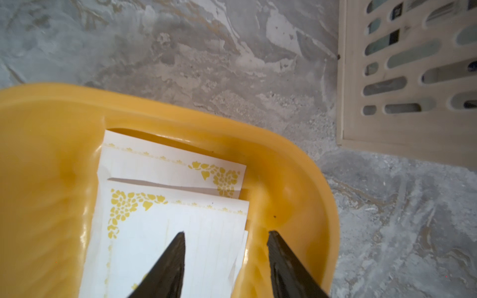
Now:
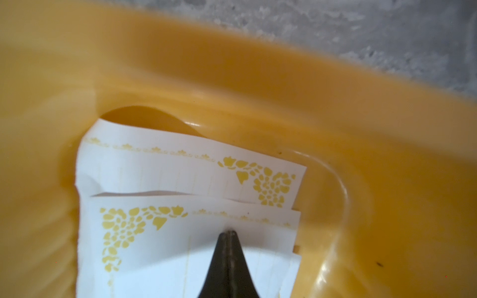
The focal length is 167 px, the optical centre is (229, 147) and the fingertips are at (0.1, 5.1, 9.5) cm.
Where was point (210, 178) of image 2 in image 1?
[183, 176]
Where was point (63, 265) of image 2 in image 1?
[70, 232]
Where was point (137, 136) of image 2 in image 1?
[134, 144]
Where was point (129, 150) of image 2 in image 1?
[130, 152]
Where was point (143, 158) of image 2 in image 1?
[139, 158]
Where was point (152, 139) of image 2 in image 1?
[144, 147]
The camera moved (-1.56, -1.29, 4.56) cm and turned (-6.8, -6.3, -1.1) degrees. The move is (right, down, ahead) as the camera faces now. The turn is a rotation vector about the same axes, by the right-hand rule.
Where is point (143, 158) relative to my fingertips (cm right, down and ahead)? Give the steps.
Same point in image 1: (139, 158)
Lens distortion: small
Corrected for the turn = (139, 158) rotated by (6.8, 6.3, 1.1) degrees = (161, 137)
Parallax in y = 137 - 158 = -21 px
Pixels from centre = 137 - 147 = -10 px
Depth = (focal length * move down - pixels from centre * move ahead) / parallax = (167 * (-1.29) - (-10) * 4.56) / (-21) = (-215.43 - (-45.6)) / (-21) = -169.83 / (-21) = 8.1 cm
Right of the camera = (x - centre x) * depth / focal length = (143 - 229) * 8.1 / 167 = -4.2 cm
Down from the camera = (y - centre y) * depth / focal length = (158 - 147) * 8.1 / 167 = 0.5 cm
Offset = (right, down, depth) - fingertips = (-4.2, 0.5, 8.1) - (0.1, 5.1, 9.5) = (-4.3, -4.6, -1.4) cm
Would the fingertips close on that exact spot? no
